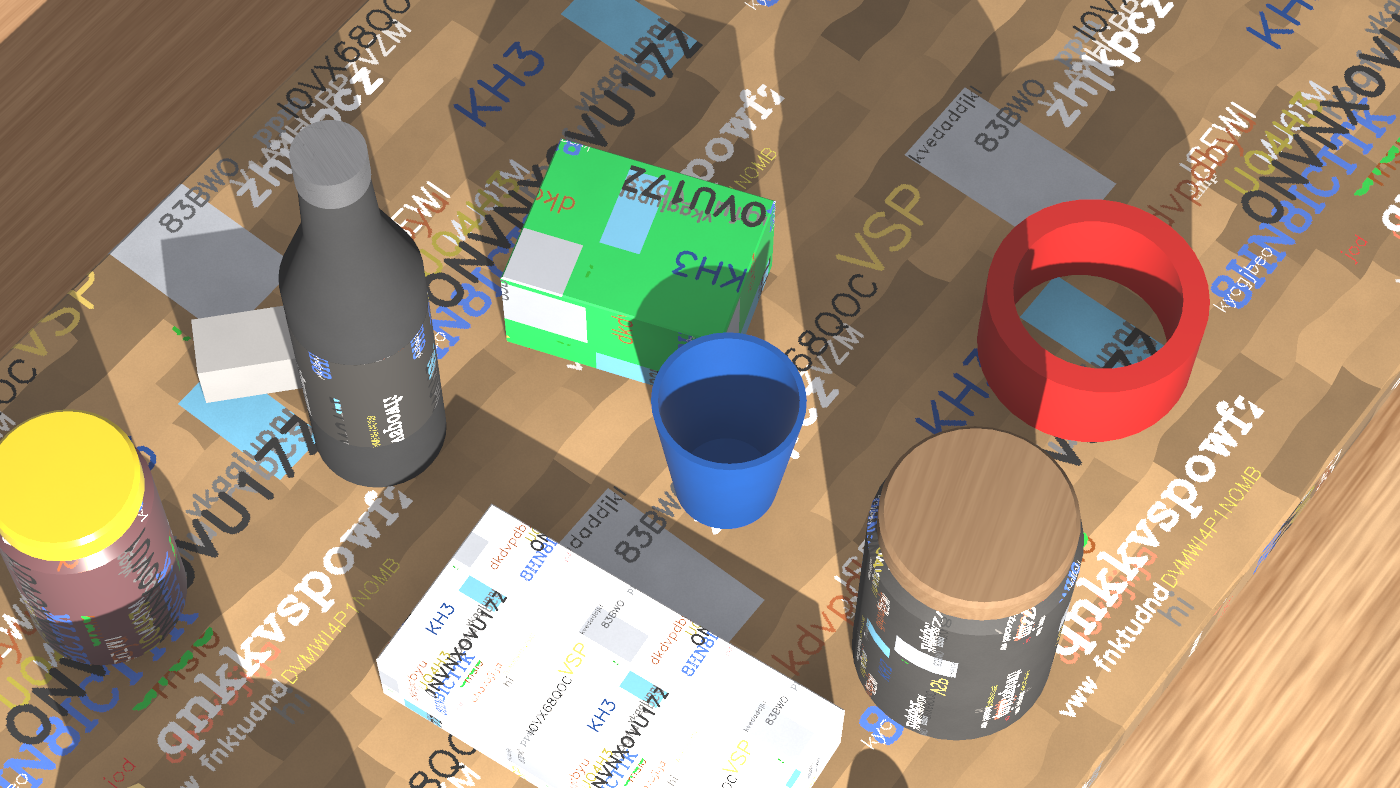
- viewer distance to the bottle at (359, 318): 1.20 m
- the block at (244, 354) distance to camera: 1.33 m
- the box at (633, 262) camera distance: 1.32 m
